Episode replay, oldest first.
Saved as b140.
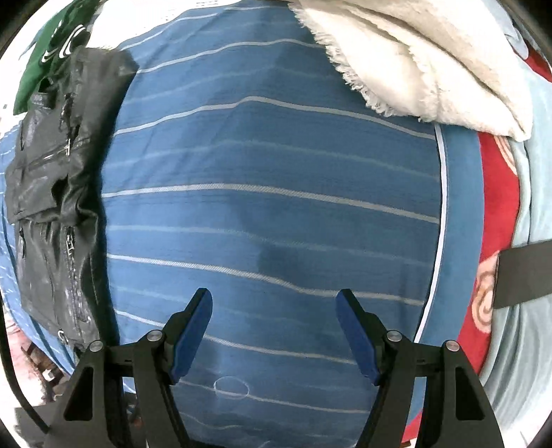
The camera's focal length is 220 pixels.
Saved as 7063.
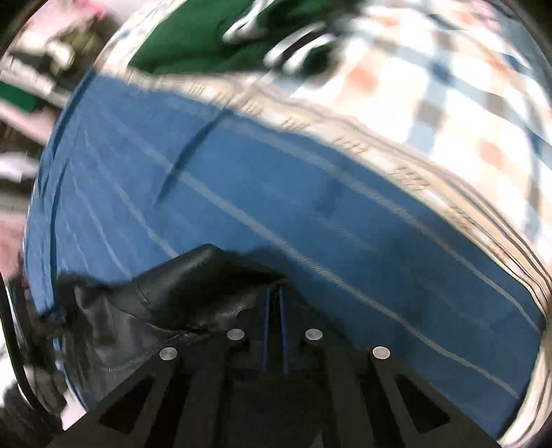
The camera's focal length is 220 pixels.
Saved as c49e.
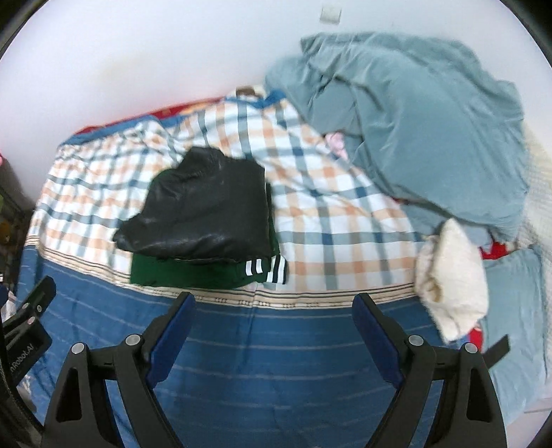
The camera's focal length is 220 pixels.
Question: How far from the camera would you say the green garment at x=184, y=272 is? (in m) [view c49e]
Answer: Approx. 0.384 m

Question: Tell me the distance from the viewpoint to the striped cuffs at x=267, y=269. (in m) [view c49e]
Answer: Approx. 0.396 m

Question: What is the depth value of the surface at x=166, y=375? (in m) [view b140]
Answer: Approx. 0.051 m

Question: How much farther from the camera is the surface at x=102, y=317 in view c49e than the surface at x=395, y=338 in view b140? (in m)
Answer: 0.285 m

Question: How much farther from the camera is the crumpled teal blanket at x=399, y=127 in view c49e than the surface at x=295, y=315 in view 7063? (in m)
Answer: 0.326 m

